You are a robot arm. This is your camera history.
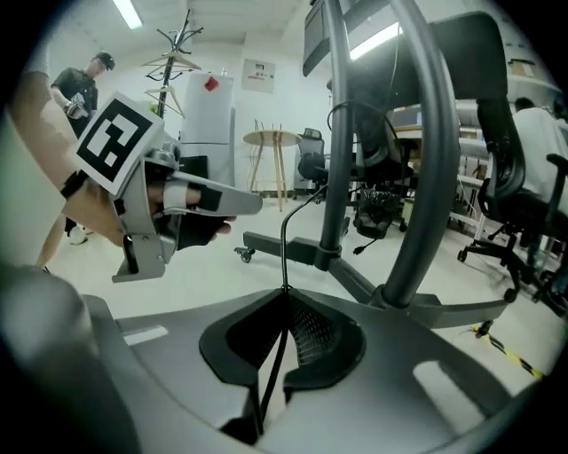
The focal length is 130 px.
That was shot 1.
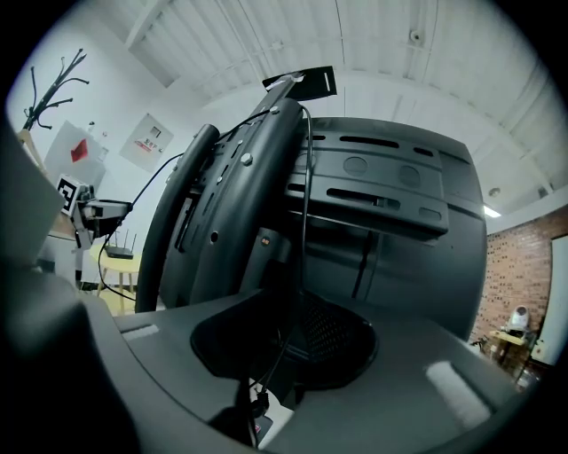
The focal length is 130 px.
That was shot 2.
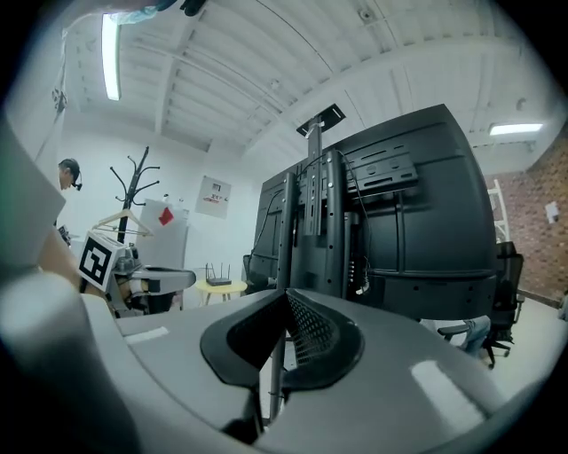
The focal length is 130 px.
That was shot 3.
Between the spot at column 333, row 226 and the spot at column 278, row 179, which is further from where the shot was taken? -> the spot at column 278, row 179
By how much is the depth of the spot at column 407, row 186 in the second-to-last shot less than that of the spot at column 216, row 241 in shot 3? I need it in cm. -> 179.1 cm
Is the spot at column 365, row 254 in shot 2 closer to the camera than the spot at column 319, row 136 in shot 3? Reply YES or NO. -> YES
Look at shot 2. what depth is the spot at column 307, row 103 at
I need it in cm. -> 126.4 cm
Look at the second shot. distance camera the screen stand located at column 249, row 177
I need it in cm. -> 13.2 cm
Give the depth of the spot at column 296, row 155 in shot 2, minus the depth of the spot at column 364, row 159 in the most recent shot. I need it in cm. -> -17.2 cm
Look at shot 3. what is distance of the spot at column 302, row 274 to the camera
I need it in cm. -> 52.8 cm
